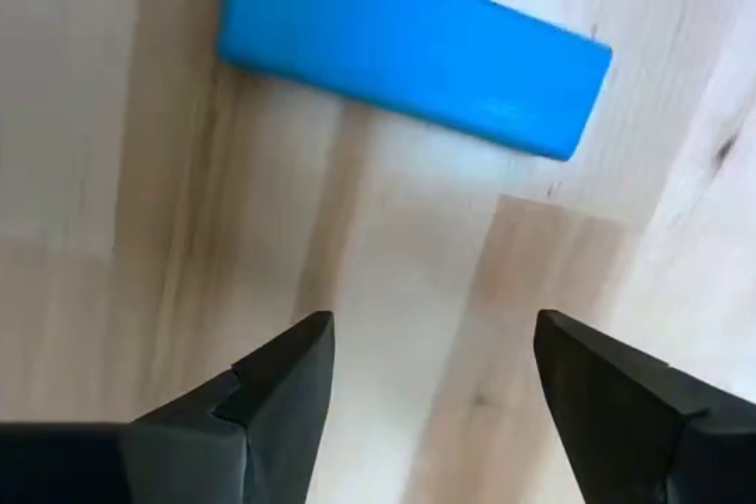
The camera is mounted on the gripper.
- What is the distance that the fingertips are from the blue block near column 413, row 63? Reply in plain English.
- Estimated at 2.3 inches.
